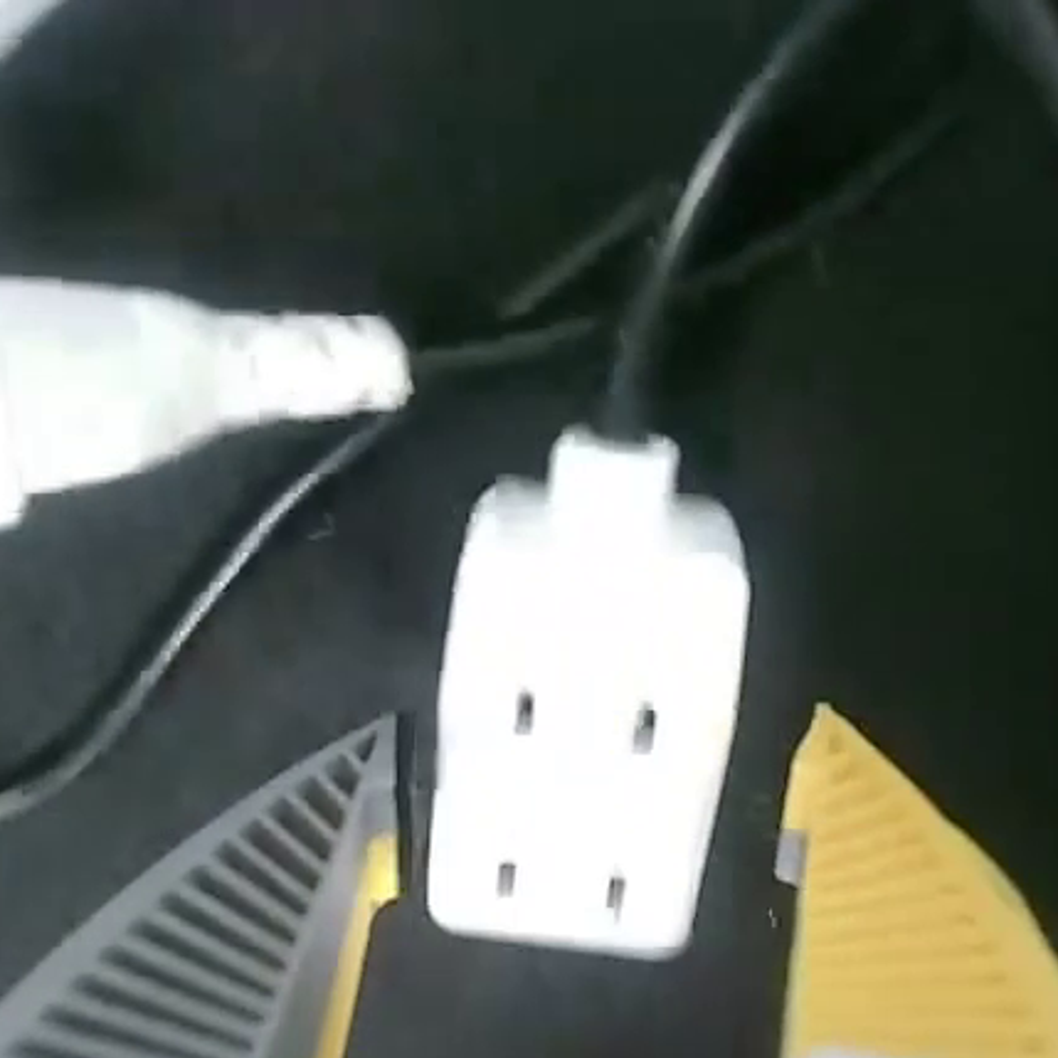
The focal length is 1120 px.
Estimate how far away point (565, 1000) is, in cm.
15.9
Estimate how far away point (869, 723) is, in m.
0.137
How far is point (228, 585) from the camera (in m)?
0.128
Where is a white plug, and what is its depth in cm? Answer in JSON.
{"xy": [590, 672], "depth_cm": 10.3}
